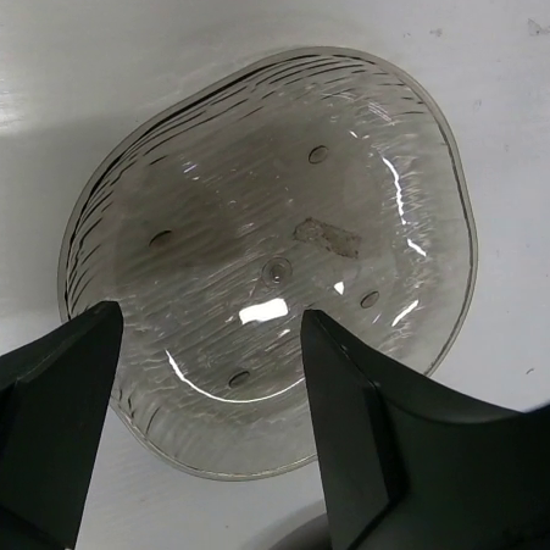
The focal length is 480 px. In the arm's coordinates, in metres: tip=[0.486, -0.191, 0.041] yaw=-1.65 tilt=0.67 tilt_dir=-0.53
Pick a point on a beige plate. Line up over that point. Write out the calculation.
Beige plate: at (265, 245)
Going straight down, the gripper lands at: (190, 291)
Gap right in the picture ≈ 0.028 m
Gap up in the picture ≈ 0.015 m
Picture right, in the arm's axes = (cos(yaw), sin(yaw)) = (cos(-1.65), sin(-1.65)) = (-0.079, -0.997)
Picture up, in the arm's axes = (-sin(yaw), cos(yaw)) = (0.997, -0.079)
Move = gap right * picture right + gap up * picture up = 0.028 * (-0.079, -0.997) + 0.015 * (0.997, -0.079) = (0.013, -0.029) m
Target = tip + move = (0.486, -0.191) + (0.013, -0.029) = (0.499, -0.220) m
Length of the move = sqrt(0.013^2 + (-0.029)^2) = 0.032 m
Lined up before the move (within 0.02 m)? 0.032 >= 0.02, so no
